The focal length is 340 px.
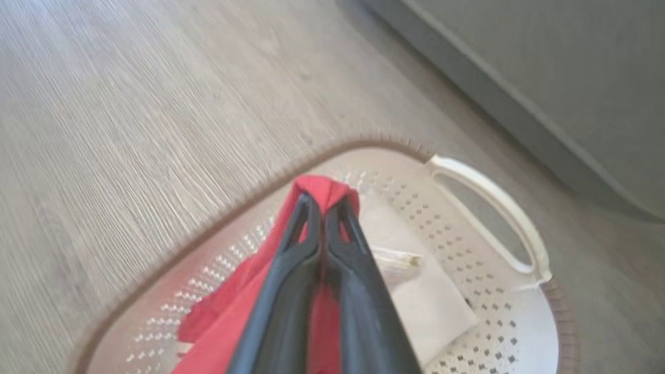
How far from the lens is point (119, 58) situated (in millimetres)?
446

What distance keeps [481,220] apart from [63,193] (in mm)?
450

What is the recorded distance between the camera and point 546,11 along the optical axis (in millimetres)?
255

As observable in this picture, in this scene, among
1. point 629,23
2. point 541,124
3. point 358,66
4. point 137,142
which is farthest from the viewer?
point 358,66

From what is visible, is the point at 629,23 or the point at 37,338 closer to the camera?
the point at 629,23

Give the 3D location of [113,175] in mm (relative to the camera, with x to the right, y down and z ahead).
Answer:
(-263, -14, 397)

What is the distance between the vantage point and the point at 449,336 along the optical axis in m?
0.341

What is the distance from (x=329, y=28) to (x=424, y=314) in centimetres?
40.8

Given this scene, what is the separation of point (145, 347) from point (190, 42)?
400 millimetres

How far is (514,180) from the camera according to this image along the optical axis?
444mm

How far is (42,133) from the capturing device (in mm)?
405

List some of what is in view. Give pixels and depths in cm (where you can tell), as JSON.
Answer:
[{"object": "red garment", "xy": [213, 344]}, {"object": "basket", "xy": [499, 334], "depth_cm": 29.6}]

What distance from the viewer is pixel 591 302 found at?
40.4 centimetres

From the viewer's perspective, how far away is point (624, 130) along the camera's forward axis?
0.889 feet

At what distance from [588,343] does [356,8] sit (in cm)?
54.3

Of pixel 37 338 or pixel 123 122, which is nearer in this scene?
pixel 37 338

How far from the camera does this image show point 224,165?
412mm

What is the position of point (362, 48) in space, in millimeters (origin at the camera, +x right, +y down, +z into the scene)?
(45, -207, 483)
